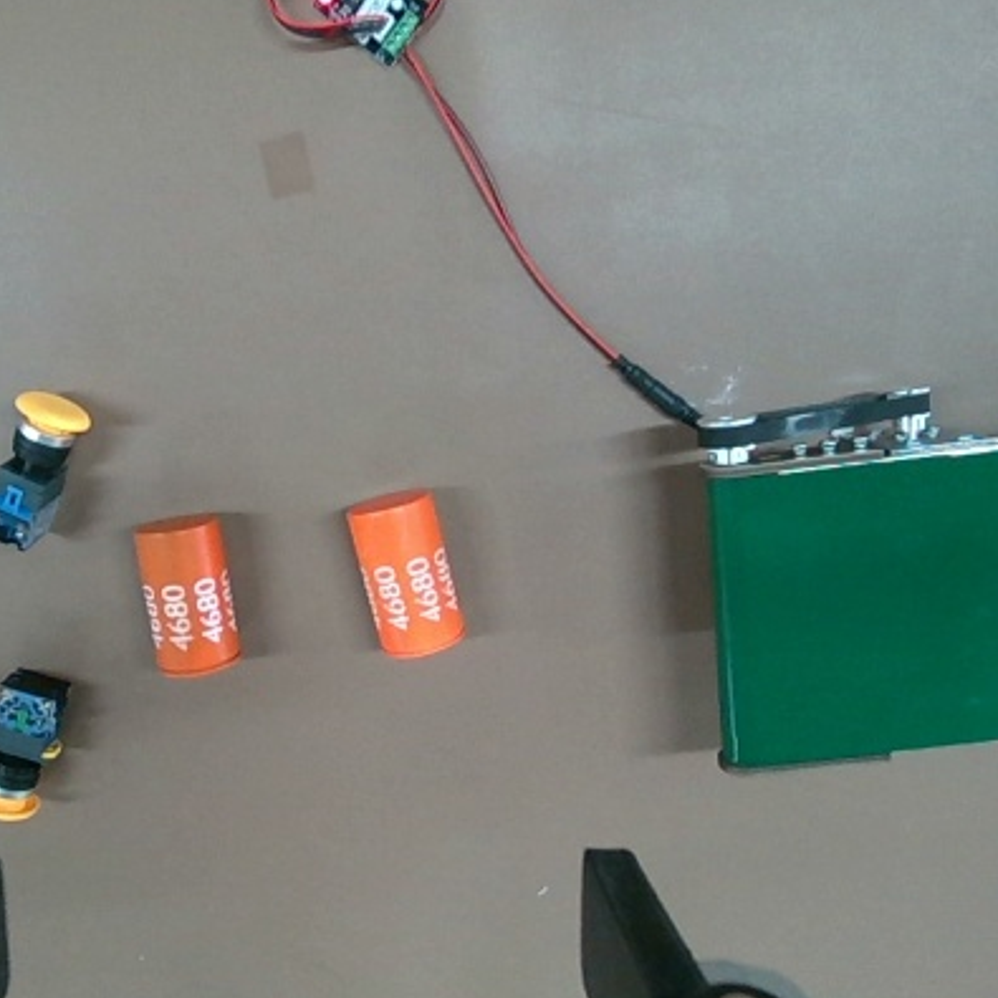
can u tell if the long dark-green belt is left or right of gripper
right
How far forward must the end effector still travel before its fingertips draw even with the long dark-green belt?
30.5 centimetres
